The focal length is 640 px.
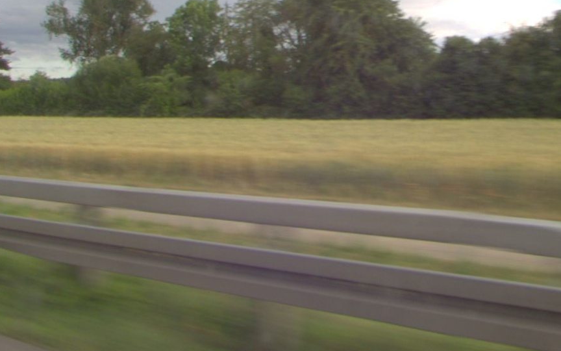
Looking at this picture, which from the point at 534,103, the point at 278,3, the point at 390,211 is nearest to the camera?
the point at 390,211

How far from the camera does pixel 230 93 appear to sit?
153ft

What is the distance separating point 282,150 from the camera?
18.9m

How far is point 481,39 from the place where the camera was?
3673 centimetres

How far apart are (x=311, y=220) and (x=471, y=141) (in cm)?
845

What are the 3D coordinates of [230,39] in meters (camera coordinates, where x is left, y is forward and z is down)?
(4.28, 55.58, -11.31)

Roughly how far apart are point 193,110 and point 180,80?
3363 mm

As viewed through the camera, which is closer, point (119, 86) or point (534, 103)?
point (534, 103)

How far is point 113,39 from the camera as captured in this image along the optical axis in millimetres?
75719

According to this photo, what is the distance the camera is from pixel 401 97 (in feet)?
128

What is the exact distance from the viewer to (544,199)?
1229 cm

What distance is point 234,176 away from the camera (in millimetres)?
17913

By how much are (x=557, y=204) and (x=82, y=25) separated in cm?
7170

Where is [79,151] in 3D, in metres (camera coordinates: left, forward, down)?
(6.66, 22.43, -0.81)

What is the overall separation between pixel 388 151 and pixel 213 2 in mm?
47291

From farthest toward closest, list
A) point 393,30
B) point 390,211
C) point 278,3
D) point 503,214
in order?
1. point 278,3
2. point 393,30
3. point 390,211
4. point 503,214

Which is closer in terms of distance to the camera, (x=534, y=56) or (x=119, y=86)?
(x=534, y=56)

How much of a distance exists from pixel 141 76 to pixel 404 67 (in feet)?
79.5

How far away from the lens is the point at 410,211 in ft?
42.7

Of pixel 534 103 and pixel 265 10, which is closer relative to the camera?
pixel 534 103

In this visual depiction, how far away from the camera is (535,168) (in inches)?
508

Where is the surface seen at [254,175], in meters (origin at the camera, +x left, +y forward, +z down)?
(0.66, 17.31, -0.02)

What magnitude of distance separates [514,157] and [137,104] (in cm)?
4477
